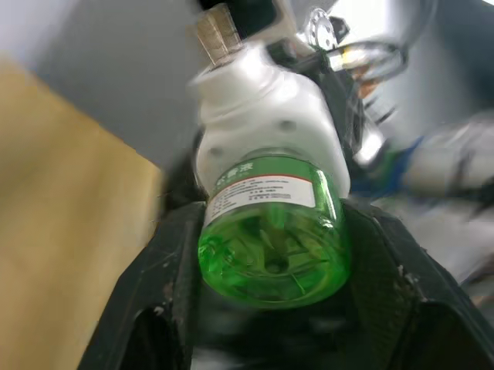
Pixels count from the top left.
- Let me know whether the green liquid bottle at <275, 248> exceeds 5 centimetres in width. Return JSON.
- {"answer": false}
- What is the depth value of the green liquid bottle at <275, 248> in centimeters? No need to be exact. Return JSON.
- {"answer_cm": 8}
